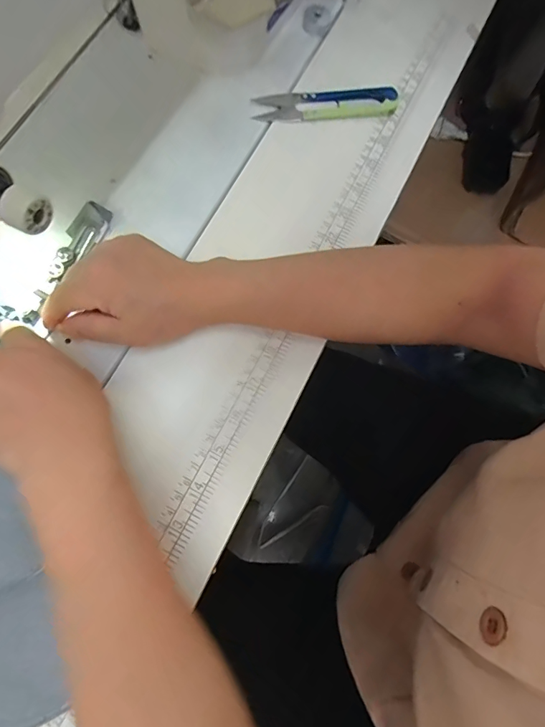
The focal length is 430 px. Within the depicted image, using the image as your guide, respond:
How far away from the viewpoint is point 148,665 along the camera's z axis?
17.9cm

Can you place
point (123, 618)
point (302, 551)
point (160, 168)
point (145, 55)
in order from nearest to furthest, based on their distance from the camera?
point (123, 618) < point (160, 168) < point (145, 55) < point (302, 551)

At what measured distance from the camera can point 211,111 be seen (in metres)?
0.367

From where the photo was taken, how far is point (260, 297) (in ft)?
0.877

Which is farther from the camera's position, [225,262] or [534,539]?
[225,262]

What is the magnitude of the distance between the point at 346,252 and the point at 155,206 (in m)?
0.151

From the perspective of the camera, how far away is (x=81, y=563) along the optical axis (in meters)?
0.192

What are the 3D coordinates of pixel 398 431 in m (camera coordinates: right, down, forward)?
(0.131, 0.071, 0.448)

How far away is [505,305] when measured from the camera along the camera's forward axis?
0.260 metres

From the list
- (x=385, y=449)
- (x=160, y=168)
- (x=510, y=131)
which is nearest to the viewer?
(x=160, y=168)

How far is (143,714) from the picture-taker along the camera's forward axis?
0.554ft

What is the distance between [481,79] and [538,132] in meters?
0.105

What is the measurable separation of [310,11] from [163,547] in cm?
45.3

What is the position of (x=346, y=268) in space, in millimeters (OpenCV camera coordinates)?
(46, -59, 267)

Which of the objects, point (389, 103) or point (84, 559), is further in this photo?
point (389, 103)

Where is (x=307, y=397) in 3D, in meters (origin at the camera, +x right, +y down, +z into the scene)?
(0.039, 0.038, 0.478)

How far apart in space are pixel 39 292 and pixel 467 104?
2.004 feet

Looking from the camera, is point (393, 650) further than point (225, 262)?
Yes

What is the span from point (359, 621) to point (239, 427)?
0.240 m

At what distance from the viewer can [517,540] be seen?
20.7cm

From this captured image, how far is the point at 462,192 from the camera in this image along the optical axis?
0.584m

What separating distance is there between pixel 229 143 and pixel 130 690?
0.360m

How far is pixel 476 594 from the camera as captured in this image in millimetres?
216
